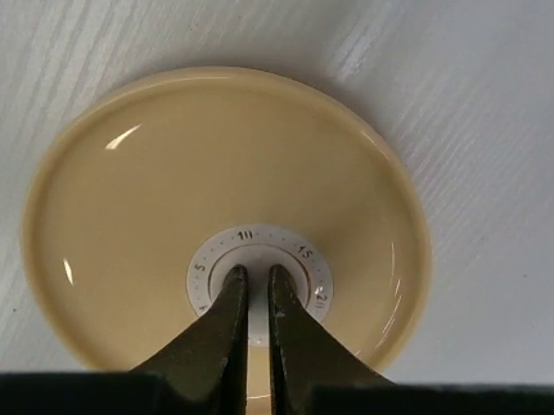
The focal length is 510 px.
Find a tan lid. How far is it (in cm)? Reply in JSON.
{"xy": [189, 154], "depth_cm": 13.4}
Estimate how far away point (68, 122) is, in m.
0.14
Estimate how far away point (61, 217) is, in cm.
14.3
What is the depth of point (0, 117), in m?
0.14
